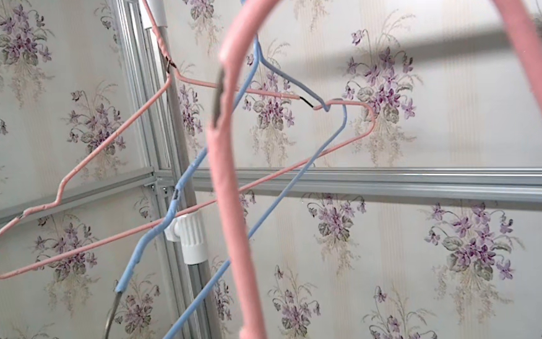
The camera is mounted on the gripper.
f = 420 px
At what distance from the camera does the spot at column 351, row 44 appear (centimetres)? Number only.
60.8
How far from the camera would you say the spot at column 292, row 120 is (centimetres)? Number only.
70.4
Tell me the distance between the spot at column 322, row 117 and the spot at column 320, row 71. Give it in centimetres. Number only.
6.8
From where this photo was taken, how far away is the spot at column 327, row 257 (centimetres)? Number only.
71.7
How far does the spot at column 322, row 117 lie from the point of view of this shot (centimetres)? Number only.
66.8
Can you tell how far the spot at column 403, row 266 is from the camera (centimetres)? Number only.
62.6
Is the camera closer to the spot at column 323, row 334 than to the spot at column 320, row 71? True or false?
False
